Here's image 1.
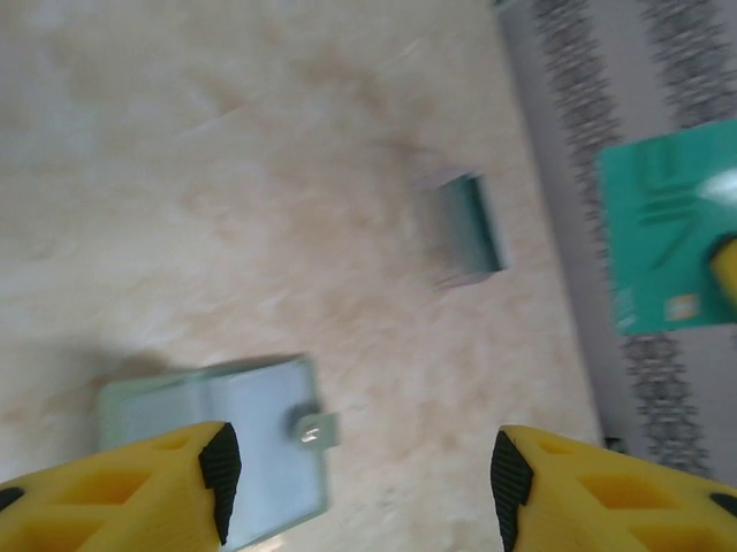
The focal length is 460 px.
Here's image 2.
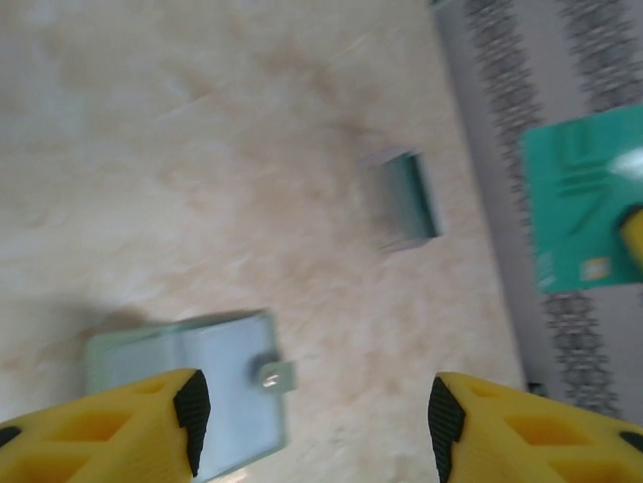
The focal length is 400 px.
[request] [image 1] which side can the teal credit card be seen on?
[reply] right
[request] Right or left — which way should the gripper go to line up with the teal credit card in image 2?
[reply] right
